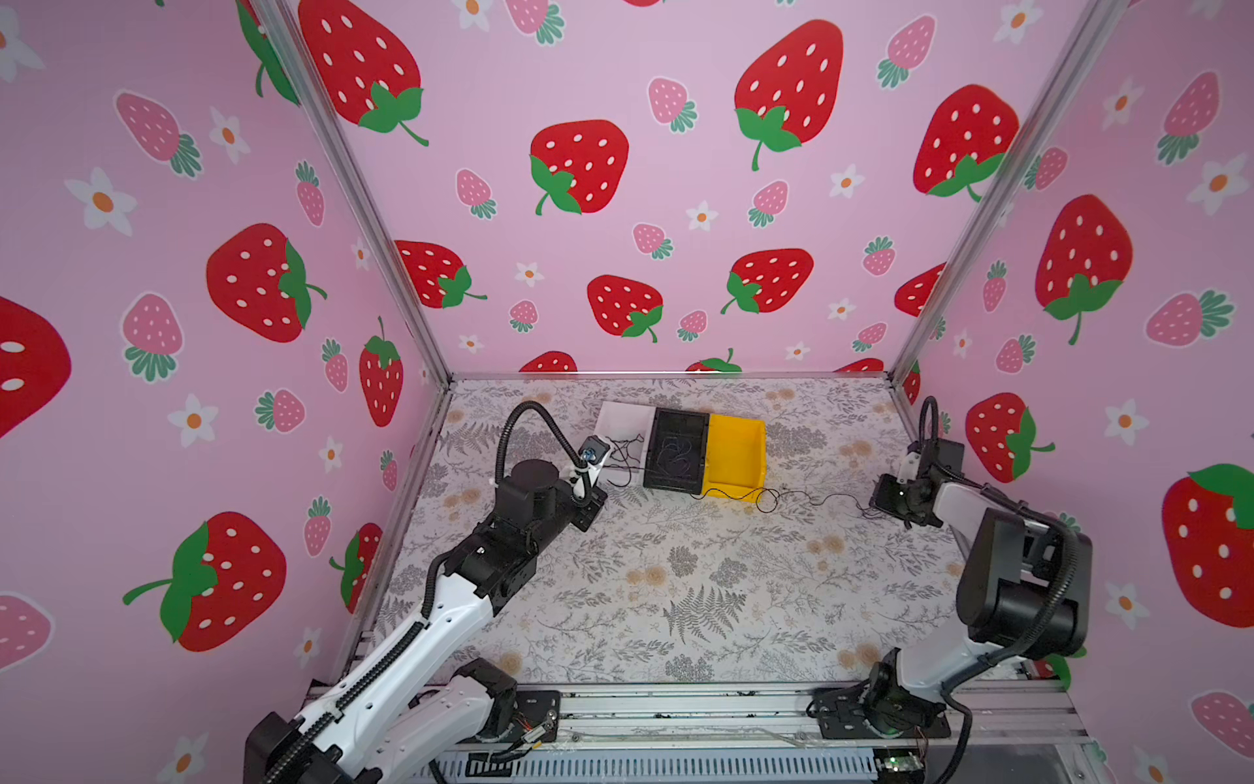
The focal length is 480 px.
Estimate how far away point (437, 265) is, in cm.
102.4
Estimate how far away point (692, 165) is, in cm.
88.2
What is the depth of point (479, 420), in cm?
114.3
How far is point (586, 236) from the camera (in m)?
0.97
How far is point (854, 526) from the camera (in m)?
0.97
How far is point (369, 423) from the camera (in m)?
0.96
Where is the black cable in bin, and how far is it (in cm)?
(670, 458), 106.3 cm
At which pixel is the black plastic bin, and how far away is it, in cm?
(678, 440), 106.7 cm
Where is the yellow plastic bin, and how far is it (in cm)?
(736, 469), 104.4 cm
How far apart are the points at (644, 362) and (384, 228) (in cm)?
63.9
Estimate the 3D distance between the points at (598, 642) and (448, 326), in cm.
79.6
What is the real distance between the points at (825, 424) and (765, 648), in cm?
54.6
